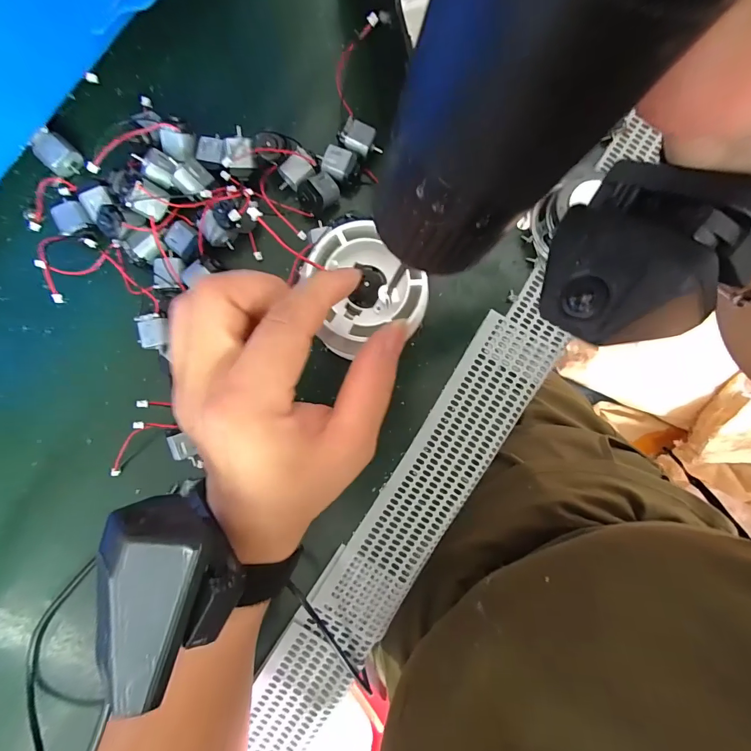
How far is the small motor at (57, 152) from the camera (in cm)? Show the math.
Edge pixels: (34, 135), (78, 173)
Real span ≈ 3.6 cm
Span in the image = sqrt((78 - 34)^2 + (173 - 135)^2) = 58 px
Focal length ≈ 390 px
Distance from the camera = focal length * real span / span in the image = 390 * 3.6 / 58 = 24.2 cm
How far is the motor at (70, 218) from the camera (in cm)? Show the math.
Edge pixels: (63, 200), (80, 236)
Real span ≈ 2.4 cm
Span in the image = sqrt((80 - 63)^2 + (236 - 200)^2) = 40 px
Distance from the camera = focal length * real span / span in the image = 390 * 2.4 / 40 = 23.4 cm
